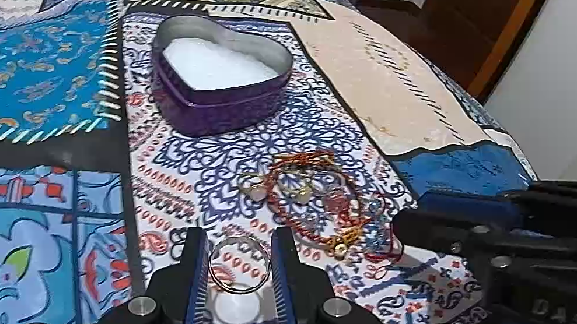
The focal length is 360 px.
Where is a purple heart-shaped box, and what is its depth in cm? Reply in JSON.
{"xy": [193, 111], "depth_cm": 20.6}
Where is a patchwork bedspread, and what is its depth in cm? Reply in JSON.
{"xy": [11, 182], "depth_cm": 16.5}
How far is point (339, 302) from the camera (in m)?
0.081
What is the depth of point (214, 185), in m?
0.196
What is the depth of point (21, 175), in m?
0.171
